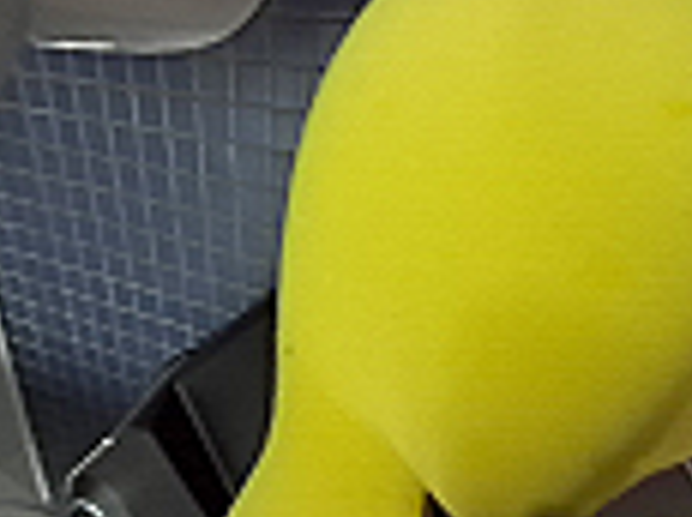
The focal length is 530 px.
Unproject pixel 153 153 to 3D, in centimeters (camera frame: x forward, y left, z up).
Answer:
(76.3, 26.9, 14.8)

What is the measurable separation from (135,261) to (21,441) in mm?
678

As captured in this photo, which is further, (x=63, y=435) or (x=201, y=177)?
(x=63, y=435)

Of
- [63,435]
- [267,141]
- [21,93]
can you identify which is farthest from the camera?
[63,435]

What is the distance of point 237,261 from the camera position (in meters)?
0.769

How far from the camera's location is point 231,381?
515 mm

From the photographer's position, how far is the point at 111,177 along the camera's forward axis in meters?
0.819

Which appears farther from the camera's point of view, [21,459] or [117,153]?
[21,459]

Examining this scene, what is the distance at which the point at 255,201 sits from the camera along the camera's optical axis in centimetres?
71.5

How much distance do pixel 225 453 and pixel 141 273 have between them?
1.372 feet

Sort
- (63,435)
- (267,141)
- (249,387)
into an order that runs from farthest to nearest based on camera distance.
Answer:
(63,435), (267,141), (249,387)

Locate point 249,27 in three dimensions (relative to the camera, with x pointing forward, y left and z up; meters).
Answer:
(0.622, 0.110, 0.268)

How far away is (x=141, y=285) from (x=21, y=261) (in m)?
0.295

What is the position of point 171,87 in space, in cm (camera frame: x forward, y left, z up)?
(70.4, 22.5, 22.3)

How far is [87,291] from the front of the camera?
0.957m

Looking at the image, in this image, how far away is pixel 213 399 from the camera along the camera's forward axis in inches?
21.08

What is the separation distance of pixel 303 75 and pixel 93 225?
0.473 meters

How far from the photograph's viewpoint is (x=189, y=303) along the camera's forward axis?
33.43 inches

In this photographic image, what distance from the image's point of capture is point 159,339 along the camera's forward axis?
91.9 centimetres

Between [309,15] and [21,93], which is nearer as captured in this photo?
[309,15]

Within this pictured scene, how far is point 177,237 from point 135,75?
0.230m

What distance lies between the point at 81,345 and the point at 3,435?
36.5 centimetres

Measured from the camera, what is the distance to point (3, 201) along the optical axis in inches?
37.90
